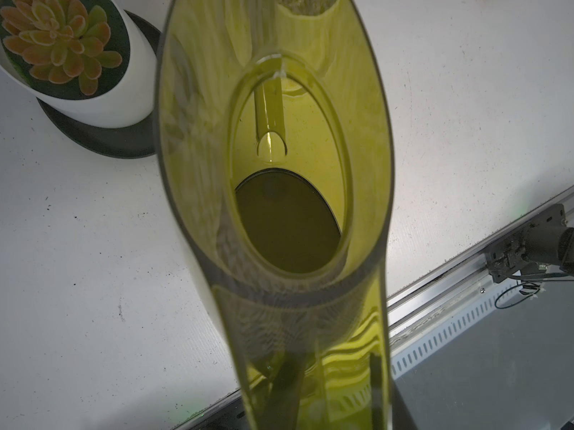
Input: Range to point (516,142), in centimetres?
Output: The depth is 39.2 centimetres.
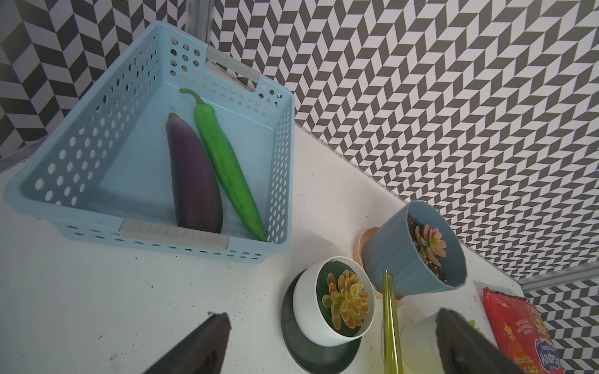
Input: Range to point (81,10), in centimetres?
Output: The depth is 24.8 centimetres.
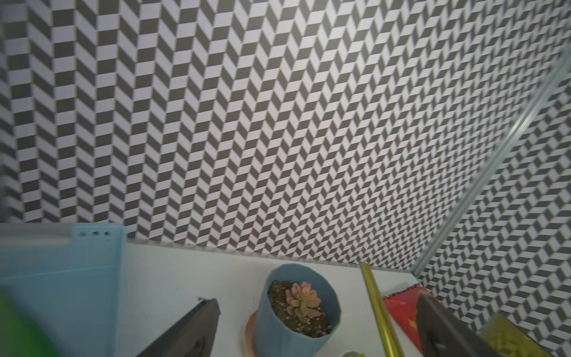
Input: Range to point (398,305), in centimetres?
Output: The depth is 57.0 centimetres.
